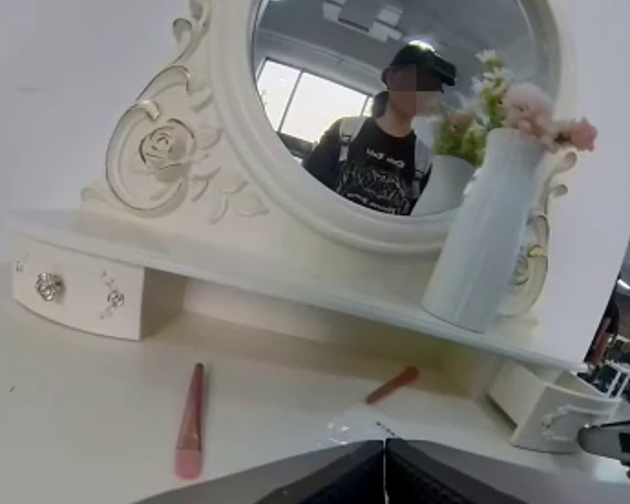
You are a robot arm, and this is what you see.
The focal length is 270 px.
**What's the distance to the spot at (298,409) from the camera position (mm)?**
202 millimeters, roughly.

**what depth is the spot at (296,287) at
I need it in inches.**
Looks like 9.5 inches.

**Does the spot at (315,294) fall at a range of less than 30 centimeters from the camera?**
Yes.

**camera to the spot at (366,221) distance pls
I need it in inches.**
That's 13.2 inches.

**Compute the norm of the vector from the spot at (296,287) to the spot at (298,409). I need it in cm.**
The distance is about 10.3 centimeters.

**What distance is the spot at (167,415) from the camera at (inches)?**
The spot at (167,415) sits about 6.4 inches away.

